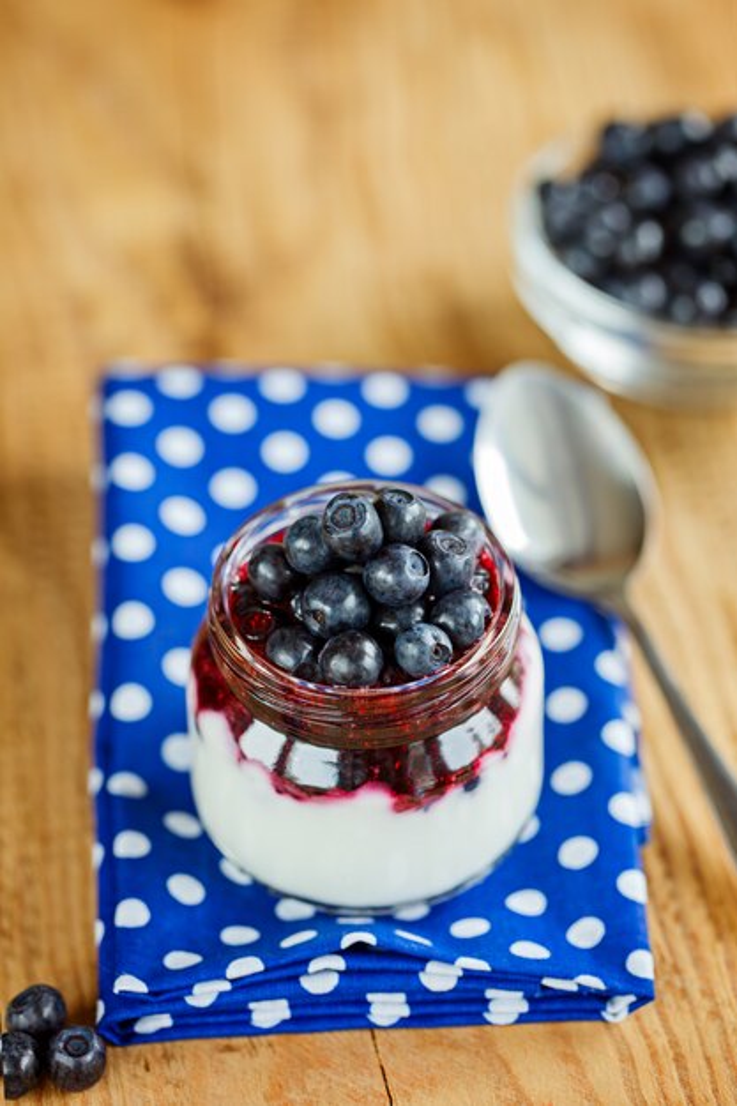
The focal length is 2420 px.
Along the camera's viewing axis, the blueberry seen at (334, 605) is 460mm out.
The spoon bowl seen at (562, 481) is at a depth of 574mm.
The blue polka dot napkin seen at (144, 748) lies at roughly 520mm from the camera.
The width of the blue polka dot napkin seen at (144, 748) is 118mm.
The real-world width of the glass jar seen at (364, 748) is close to 70mm.
